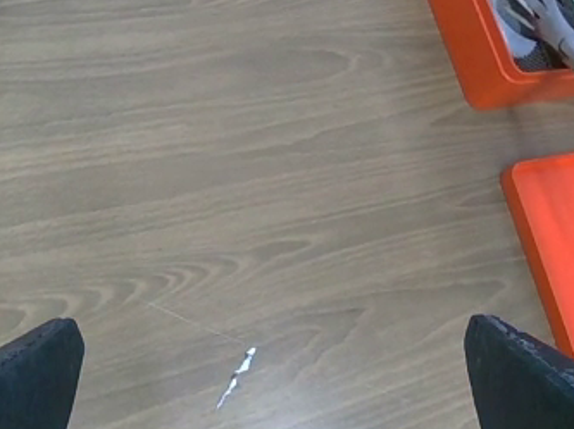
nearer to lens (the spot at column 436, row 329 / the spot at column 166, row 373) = The spot at column 166, row 373
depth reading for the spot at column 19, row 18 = 46.7 cm
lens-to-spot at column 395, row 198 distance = 53.1 cm
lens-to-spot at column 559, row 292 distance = 55.8 cm
